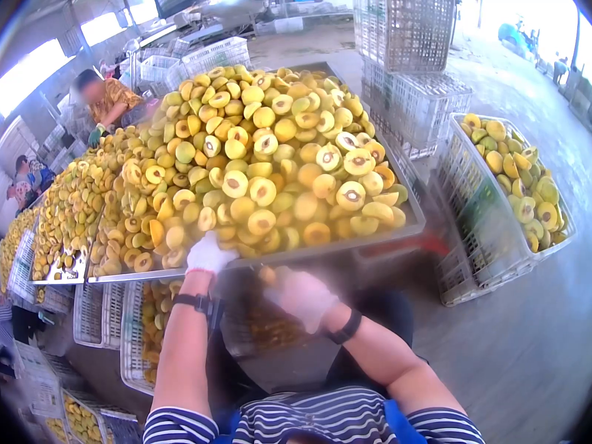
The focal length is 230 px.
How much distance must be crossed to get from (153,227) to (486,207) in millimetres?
945

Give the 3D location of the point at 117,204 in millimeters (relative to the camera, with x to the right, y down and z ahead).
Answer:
(-764, -74, 750)

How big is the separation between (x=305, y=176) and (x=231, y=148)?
237 millimetres

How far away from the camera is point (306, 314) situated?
0.36 meters

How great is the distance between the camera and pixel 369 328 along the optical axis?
1.106ft

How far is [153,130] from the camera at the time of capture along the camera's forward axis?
0.66 m

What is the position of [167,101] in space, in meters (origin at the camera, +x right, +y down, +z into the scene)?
(-0.468, -0.433, 0.637)

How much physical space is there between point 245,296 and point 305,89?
777 millimetres

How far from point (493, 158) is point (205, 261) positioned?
31.31 inches

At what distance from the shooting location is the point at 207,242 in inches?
19.71

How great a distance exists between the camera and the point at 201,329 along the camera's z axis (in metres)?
0.36

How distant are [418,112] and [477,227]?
1.683 ft

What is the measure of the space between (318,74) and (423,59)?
0.50 meters

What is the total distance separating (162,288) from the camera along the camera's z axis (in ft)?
2.59

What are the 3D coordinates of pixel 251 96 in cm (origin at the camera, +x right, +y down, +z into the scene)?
(-14.6, -40.4, 64.0)

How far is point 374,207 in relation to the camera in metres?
0.48

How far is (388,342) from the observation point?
31.1 centimetres

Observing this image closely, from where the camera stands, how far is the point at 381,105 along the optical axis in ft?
3.30
